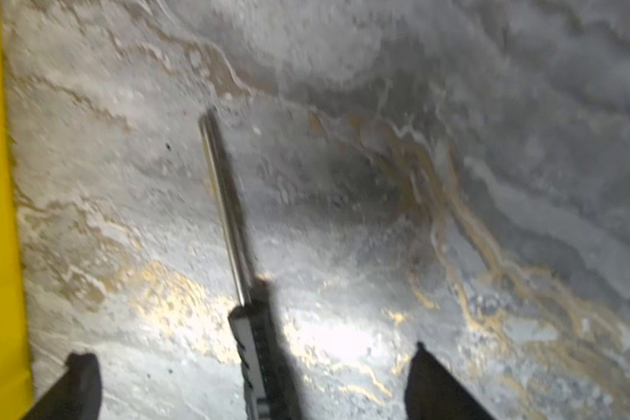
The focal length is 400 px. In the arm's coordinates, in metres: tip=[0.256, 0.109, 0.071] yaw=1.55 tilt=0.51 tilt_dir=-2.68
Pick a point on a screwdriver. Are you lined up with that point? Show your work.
Screwdriver: at (249, 318)
Where the gripper would land: (304, 290)
Offset right in the picture ≈ -0.020 m
Offset up in the picture ≈ -0.008 m
Picture right, in the arm's axes = (cos(yaw), sin(yaw)) = (cos(1.55), sin(1.55)) = (0.021, 1.000)
Picture up, in the arm's axes = (-sin(yaw), cos(yaw)) = (-1.000, 0.021)
Move = offset right × picture right + offset up × picture up = -0.020 × (0.021, 1.000) + (-0.008) × (-1.000, 0.021) = (0.008, -0.020) m
New position = tip + move = (0.256, 0.109) + (0.008, -0.020) = (0.264, 0.089) m
Distance to move = √(0.008² + (-0.020)²) = 0.022 m
Lined up (within 0.02 m)? 0.022 ≥ 0.02, so no
